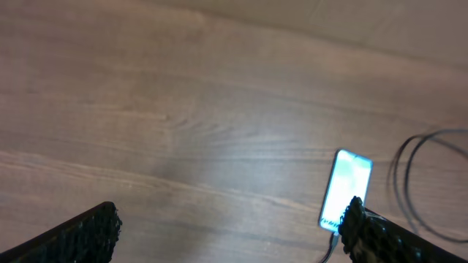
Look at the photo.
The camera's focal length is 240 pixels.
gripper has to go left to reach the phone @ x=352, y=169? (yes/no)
No

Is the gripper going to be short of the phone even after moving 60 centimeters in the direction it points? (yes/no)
No

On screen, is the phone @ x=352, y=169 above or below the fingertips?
Above

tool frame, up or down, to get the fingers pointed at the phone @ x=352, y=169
Down

